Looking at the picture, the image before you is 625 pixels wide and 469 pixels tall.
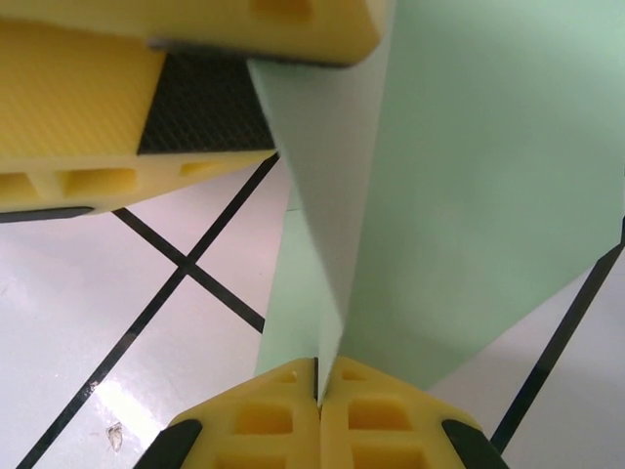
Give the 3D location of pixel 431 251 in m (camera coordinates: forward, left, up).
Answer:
(0.112, -0.035, -0.004)

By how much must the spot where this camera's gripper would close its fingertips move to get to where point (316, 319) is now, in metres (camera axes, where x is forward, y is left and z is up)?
(0.019, 0.001, 0.011)

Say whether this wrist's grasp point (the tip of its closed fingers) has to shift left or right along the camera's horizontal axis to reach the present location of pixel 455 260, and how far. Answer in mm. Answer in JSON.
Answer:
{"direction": "right", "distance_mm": 39}

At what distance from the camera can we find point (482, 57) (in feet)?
0.407

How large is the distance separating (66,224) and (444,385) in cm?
13.1

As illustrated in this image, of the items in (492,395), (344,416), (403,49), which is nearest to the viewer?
(344,416)

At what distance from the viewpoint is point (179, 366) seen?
11.4cm

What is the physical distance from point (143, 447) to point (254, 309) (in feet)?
0.162

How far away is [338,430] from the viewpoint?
2.40 inches

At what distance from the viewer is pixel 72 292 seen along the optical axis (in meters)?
0.124

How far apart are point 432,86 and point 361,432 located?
0.349 feet

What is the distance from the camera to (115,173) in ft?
0.192

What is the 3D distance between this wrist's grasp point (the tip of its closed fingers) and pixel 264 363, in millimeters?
24

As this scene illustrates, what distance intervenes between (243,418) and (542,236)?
0.311ft

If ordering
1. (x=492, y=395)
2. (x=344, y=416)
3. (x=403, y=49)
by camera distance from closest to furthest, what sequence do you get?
(x=344, y=416) < (x=492, y=395) < (x=403, y=49)

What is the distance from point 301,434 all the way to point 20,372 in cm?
10.7

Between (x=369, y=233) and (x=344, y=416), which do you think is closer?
(x=344, y=416)

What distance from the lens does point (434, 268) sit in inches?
4.38

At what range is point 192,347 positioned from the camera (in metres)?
0.115

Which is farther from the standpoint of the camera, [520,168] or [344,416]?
[520,168]

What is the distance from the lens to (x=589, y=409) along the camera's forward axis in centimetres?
9.8

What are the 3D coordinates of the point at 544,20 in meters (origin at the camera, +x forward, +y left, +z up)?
(0.124, -0.076, 0.071)

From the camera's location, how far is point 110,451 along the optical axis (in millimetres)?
109

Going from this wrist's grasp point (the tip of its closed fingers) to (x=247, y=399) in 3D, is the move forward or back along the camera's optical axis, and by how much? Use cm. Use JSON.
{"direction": "back", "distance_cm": 2.2}

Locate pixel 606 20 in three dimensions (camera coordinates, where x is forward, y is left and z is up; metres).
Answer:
(0.122, -0.094, 0.070)

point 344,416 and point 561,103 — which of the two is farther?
point 561,103
